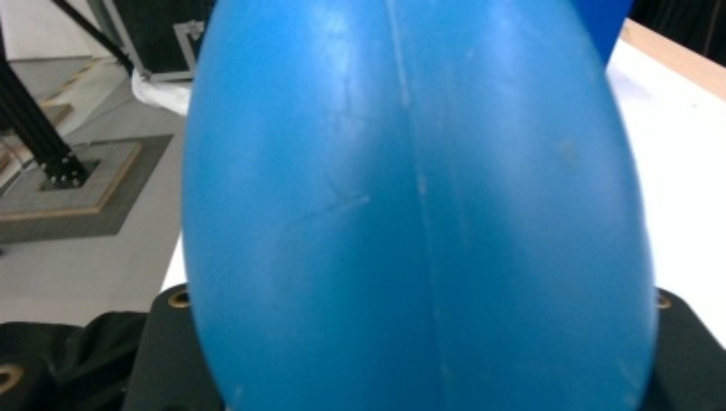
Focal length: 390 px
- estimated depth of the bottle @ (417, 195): 49 millimeters
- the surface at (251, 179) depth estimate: 52 millimeters
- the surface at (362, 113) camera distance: 49 millimeters
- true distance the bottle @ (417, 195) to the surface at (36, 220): 1697 millimeters
